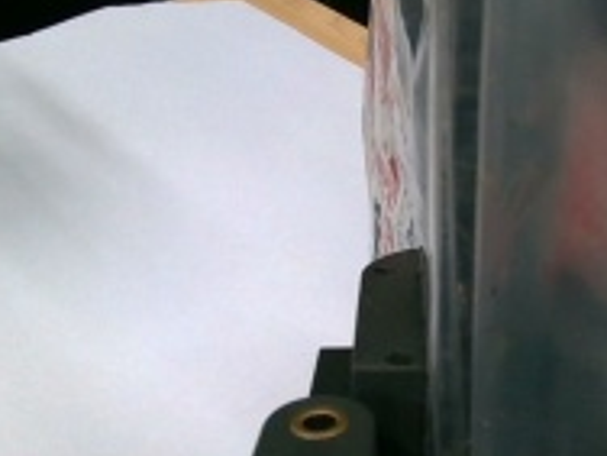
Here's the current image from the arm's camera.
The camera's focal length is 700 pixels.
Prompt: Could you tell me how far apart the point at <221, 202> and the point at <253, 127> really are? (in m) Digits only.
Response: 0.090

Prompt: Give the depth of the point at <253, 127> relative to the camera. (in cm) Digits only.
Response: 55.5

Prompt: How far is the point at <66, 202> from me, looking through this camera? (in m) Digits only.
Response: 0.502

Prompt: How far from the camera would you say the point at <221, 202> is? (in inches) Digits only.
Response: 19.3

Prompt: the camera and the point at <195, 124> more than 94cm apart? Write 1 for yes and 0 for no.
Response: 0

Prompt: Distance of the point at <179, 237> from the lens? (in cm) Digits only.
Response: 46.7

